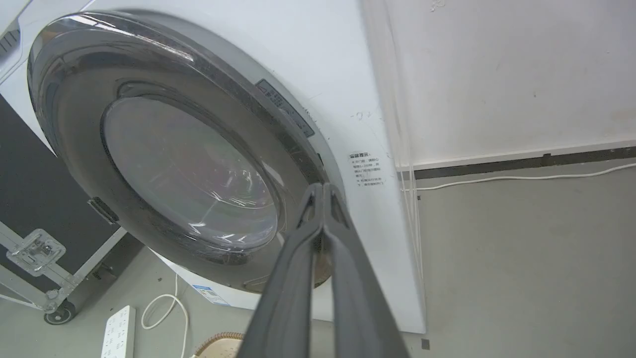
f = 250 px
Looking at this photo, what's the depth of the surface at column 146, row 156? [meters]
The surface at column 146, row 156 sits about 0.386 meters away.
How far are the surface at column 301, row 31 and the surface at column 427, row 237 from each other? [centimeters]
67.3 centimeters
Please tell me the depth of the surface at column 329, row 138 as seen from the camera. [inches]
It's roughly 9.8 inches from the lens.
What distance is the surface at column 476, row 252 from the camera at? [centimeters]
Depth: 62.2 centimeters.
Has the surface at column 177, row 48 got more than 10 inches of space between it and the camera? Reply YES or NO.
NO
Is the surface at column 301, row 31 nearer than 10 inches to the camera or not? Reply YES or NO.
YES
